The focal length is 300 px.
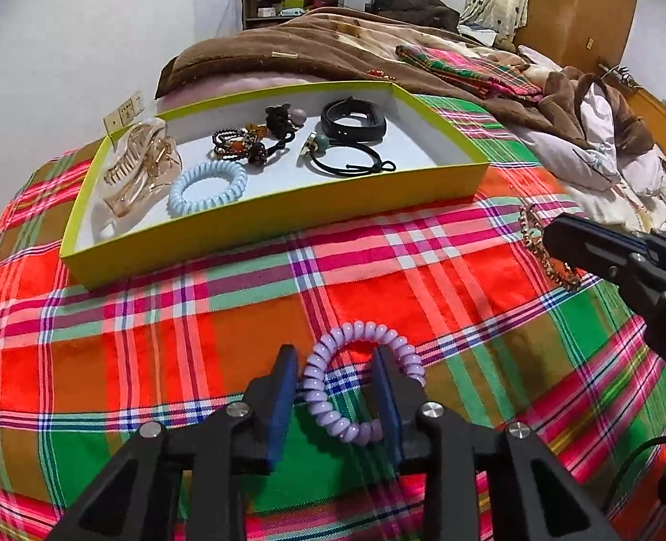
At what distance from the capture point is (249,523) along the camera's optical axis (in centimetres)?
8.0

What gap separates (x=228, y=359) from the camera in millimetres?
121

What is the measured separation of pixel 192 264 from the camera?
147mm

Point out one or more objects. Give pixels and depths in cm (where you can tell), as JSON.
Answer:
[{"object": "pale blue coil tie", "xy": [208, 187]}, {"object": "yellow-green tray", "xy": [290, 216], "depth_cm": 15.3}, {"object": "black hair tie", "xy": [347, 161]}, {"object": "beaded bracelet", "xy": [237, 142]}, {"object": "brown blanket", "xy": [338, 48], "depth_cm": 46.7}, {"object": "black band", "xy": [355, 120]}]

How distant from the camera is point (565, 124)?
482 millimetres

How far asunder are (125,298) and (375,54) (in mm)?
645

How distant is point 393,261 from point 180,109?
216mm

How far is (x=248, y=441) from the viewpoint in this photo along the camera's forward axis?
2.69 inches

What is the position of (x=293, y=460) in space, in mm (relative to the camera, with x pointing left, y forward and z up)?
(16, 98, -74)

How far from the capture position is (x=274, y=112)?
0.722 feet

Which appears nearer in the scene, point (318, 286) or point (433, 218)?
point (318, 286)

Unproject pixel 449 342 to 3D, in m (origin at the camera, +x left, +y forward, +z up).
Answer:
(-0.057, 0.133, -0.034)

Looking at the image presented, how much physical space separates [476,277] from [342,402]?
0.337ft

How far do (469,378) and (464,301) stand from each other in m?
0.042

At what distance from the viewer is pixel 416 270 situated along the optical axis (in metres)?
0.156

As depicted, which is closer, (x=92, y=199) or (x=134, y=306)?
(x=134, y=306)

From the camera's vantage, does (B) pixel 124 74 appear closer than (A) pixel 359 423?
No

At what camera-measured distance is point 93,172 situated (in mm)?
156
